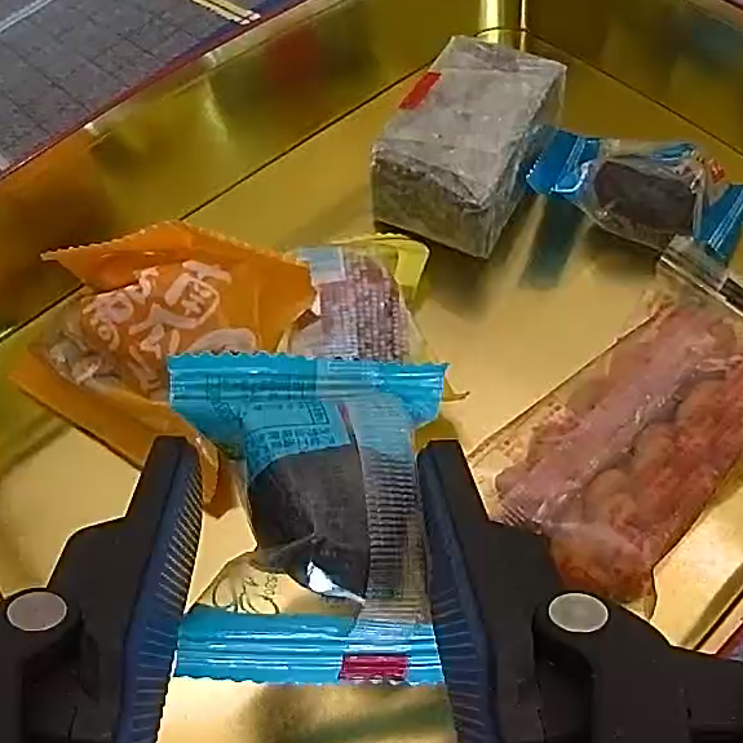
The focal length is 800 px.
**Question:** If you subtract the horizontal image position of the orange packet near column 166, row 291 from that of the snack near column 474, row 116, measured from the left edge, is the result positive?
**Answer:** yes

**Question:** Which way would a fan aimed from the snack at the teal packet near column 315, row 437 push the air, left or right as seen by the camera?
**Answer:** left

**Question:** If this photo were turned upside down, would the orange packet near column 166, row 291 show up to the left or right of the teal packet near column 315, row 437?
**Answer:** right

